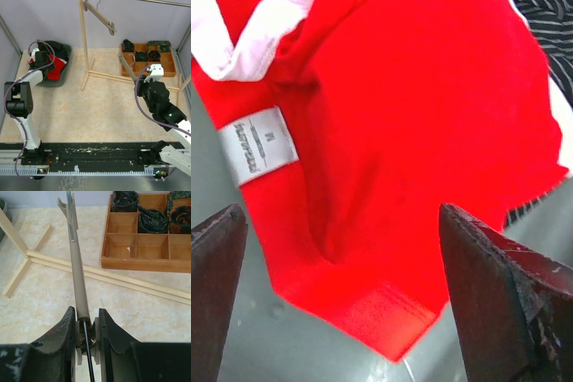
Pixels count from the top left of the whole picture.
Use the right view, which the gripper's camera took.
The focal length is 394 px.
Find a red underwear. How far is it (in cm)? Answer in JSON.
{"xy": [405, 109], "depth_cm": 15.2}
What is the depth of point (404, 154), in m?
0.152
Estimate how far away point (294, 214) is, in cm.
18.2
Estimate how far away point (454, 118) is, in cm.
15.5
